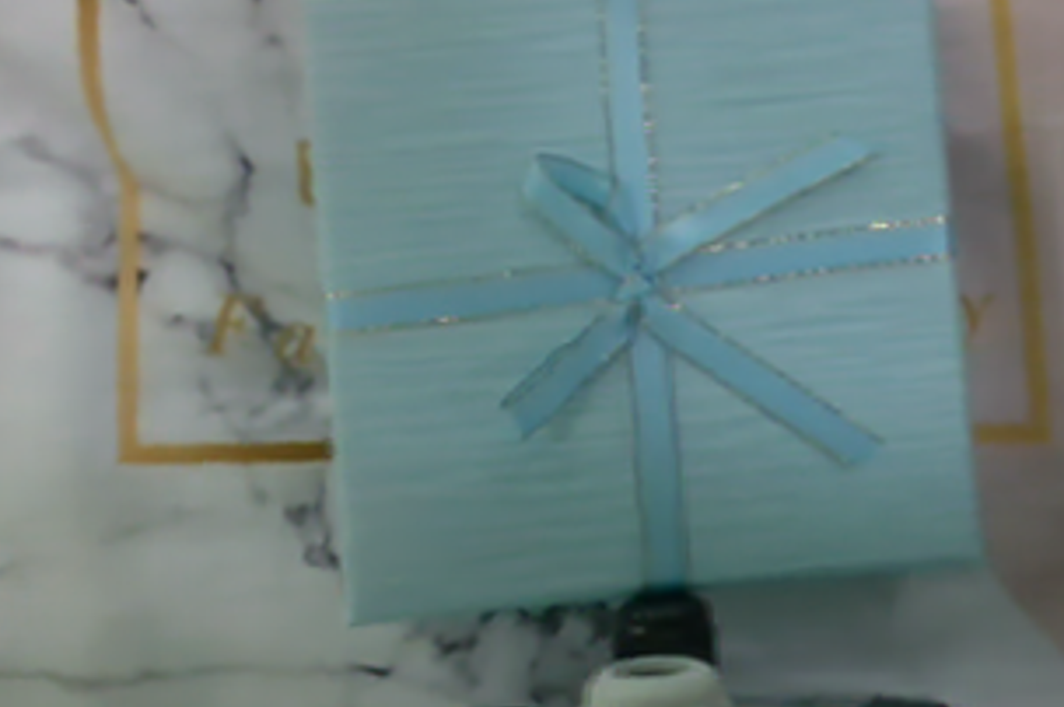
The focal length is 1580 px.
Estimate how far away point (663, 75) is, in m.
0.378
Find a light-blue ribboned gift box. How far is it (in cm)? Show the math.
Position in the image: (631, 145)
Opposite edges: (327, 309), (951, 253)
Apparent size = √((951 - 327)² + (309 - 253)²) = 627 px
Physical size ≈ 14.9 cm
Depth = focal length × physical size / apparent size = 1580 × 14.9 / 627 = 37.5 cm
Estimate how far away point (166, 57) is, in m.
0.443
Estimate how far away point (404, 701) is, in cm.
44.0
